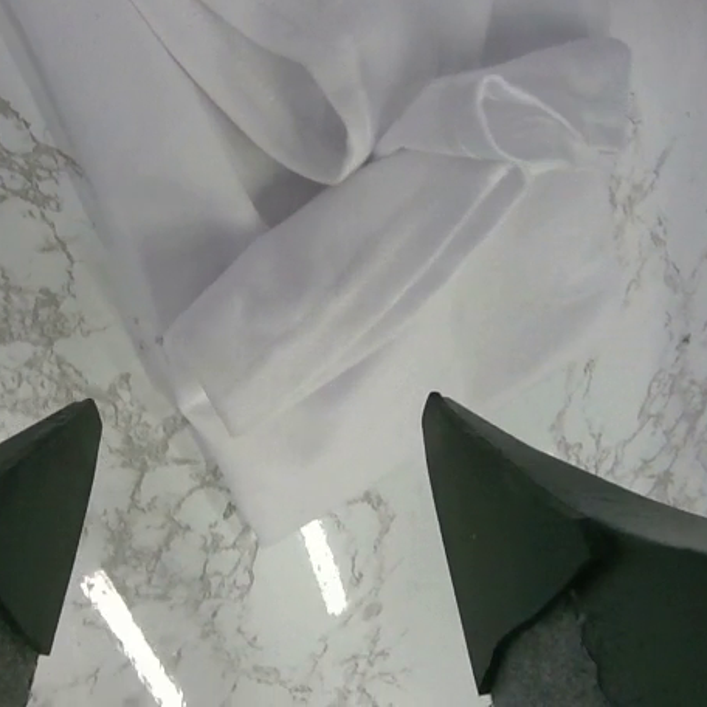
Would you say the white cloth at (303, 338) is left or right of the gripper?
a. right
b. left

a

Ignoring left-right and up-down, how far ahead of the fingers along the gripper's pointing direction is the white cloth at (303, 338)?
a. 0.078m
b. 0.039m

b

